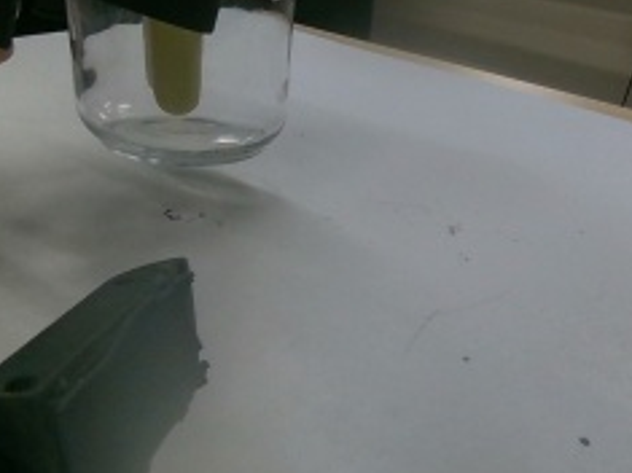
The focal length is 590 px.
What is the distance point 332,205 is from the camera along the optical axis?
29.2cm

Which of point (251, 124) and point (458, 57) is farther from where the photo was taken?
point (458, 57)

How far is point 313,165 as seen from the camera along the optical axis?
33.3cm

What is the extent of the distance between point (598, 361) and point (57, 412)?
182 mm

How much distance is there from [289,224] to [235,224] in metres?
0.025

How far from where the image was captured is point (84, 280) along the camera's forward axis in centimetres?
24.4

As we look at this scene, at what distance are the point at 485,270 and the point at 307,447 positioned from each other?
0.114 m

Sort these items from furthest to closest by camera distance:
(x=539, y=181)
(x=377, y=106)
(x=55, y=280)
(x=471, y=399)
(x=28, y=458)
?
1. (x=377, y=106)
2. (x=539, y=181)
3. (x=55, y=280)
4. (x=471, y=399)
5. (x=28, y=458)

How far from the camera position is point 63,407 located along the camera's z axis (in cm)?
6.5

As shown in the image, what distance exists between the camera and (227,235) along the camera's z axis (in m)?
0.271

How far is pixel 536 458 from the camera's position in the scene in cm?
16.1

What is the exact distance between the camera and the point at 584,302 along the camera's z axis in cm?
22.2

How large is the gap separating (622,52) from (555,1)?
0.206 m

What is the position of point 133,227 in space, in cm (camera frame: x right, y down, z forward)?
(-8.1, -0.4, 27.9)

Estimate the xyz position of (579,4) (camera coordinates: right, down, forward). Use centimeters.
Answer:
(63.4, -56.3, 133.5)

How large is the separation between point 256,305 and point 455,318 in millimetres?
76

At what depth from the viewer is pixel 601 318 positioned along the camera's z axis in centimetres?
21.3

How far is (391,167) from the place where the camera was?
33.0cm

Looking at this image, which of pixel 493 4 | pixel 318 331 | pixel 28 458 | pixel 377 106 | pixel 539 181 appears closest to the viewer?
pixel 28 458

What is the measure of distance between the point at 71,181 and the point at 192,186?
62mm

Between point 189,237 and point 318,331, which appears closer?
point 318,331

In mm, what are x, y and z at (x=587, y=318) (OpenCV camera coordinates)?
(105, 32, 213)

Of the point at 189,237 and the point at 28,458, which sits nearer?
the point at 28,458
